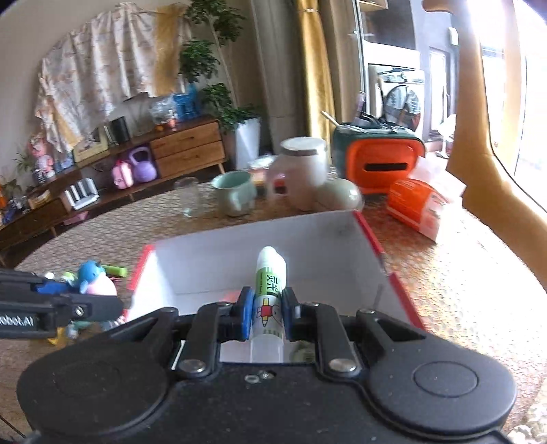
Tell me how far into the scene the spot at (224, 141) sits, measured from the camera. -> Maybe 1.795 m.
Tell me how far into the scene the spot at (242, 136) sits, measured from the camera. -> Maybe 1.756 m.
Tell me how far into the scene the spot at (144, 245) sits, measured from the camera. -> Maybe 0.502 m.
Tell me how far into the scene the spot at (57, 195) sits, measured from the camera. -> Maybe 1.473 m.
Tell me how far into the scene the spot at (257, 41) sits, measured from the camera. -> Maybe 1.445 m.
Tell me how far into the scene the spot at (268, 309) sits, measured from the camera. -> Maybe 0.123 m.
